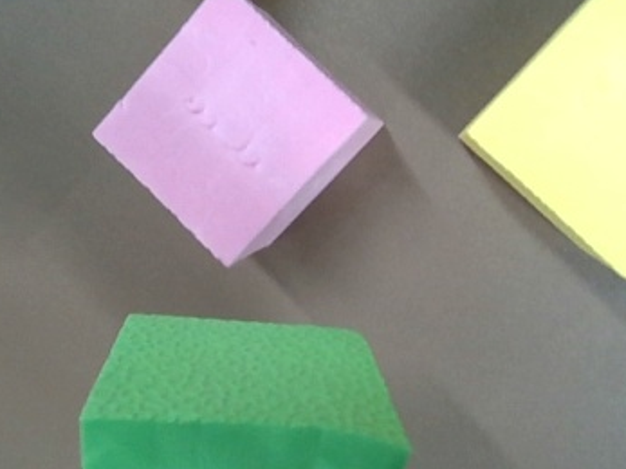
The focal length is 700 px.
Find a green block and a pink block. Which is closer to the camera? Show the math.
Green block: pixel (242, 442), depth ≈ 12.5 cm
Pink block: pixel (233, 127), depth ≈ 21.0 cm
Comparison: 12.5 < 21.0
Answer: green block
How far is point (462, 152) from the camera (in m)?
0.253
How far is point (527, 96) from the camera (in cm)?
19.0
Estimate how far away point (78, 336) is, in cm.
29.6
